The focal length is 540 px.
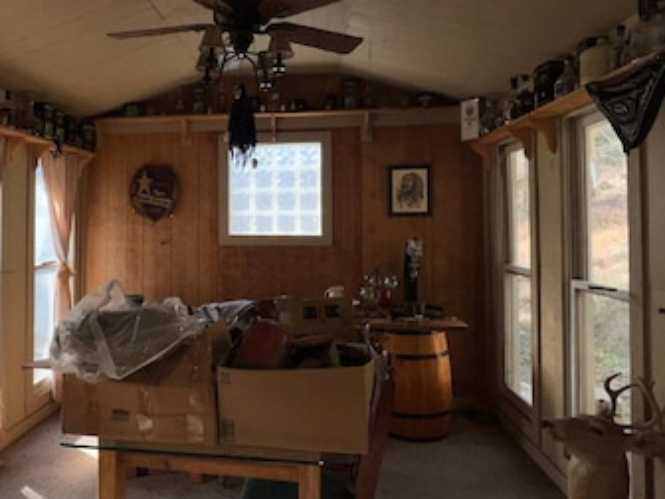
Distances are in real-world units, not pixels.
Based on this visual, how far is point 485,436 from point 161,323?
10.2ft

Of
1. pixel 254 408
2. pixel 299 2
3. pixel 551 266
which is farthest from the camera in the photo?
pixel 551 266

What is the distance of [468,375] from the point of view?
461 centimetres

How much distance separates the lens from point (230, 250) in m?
4.57

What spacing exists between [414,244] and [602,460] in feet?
7.52

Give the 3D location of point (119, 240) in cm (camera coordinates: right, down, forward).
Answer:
(-191, -9, 454)

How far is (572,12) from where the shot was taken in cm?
260

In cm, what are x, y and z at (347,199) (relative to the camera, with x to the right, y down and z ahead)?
(9, -44, 457)

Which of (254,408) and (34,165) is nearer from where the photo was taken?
(254,408)

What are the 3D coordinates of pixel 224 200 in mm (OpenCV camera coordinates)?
(-957, -431, 4547)

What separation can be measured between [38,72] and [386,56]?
2.39 m

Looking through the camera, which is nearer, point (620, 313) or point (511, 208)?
point (620, 313)

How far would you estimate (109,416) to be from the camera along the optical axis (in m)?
1.56

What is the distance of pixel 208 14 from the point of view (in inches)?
117

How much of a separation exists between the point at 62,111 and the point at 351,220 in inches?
99.2

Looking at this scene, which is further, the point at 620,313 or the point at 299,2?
the point at 620,313

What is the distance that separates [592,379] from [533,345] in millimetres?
552

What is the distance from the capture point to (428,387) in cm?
382

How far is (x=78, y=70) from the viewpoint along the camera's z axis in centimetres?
333

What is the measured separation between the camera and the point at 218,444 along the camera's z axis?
157 cm

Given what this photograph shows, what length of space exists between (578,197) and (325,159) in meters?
1.99

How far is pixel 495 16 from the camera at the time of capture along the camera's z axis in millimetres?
2818

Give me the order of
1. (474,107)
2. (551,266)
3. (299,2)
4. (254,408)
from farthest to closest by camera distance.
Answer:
(474,107), (551,266), (299,2), (254,408)
